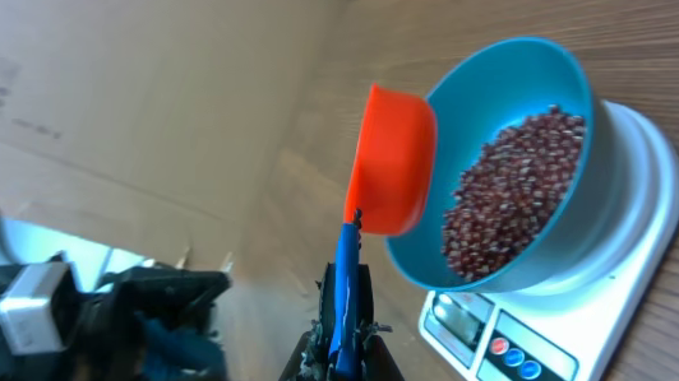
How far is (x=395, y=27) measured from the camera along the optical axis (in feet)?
2.283

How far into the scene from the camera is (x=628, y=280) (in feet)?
0.739

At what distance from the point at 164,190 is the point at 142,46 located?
30.6 cm

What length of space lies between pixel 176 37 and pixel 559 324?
34.81 inches

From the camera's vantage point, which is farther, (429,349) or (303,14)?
(303,14)

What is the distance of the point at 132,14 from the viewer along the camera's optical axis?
0.842 m

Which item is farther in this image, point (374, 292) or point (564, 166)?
point (374, 292)

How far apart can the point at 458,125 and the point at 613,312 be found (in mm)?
170

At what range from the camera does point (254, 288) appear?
0.821 m

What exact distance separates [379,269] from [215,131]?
2.054 feet

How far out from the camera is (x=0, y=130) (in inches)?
32.45

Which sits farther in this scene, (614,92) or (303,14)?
(303,14)

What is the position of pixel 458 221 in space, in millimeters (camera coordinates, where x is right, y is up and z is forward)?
(91, -23, 312)

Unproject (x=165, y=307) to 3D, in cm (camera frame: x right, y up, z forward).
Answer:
(-14.3, -9.7, 34.2)

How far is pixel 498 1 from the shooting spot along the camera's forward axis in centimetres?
47.0

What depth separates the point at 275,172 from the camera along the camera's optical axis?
38.84 inches

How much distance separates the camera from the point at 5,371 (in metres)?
0.271

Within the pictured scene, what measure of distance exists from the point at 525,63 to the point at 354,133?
0.419 metres

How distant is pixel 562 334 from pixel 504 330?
0.045m

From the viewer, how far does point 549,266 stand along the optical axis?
21.8cm

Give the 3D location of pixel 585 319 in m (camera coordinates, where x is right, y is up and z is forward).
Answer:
(0.146, -0.077, 0.237)

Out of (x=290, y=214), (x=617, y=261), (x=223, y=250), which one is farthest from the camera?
(x=223, y=250)

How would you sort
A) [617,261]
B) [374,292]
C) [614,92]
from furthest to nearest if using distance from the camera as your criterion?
1. [374,292]
2. [614,92]
3. [617,261]
